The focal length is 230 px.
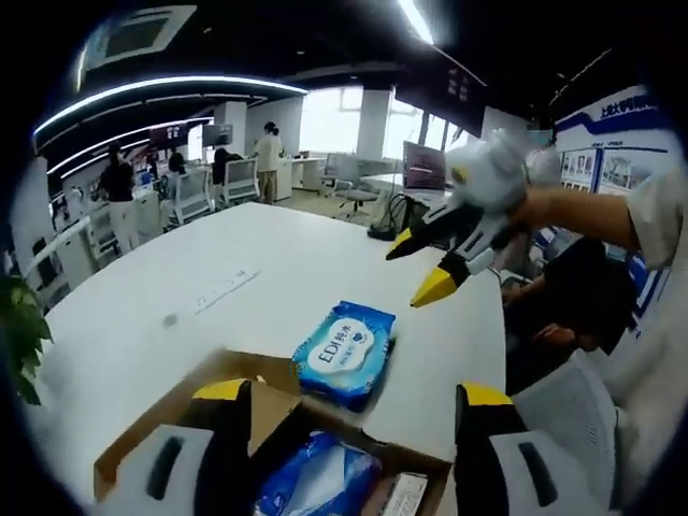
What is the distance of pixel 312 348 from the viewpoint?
0.303 metres

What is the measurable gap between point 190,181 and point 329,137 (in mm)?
3186

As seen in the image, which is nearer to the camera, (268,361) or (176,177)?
(268,361)

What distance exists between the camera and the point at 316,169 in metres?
4.023

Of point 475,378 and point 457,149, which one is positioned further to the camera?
point 475,378

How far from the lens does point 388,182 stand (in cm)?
197.4

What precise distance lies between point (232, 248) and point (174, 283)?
21.2 cm

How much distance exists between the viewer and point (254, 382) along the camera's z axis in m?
0.234

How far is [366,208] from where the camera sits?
3.202m

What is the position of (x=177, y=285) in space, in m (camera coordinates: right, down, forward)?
(-0.434, 0.012, 0.431)

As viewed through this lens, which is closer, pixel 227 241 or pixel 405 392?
pixel 405 392

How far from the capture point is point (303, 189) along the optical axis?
429.5 cm

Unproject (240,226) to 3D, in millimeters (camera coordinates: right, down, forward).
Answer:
(-430, -203, 756)

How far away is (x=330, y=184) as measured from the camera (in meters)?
4.070

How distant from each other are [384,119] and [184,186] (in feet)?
11.792

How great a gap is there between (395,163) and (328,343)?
4223mm

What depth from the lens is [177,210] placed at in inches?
68.86
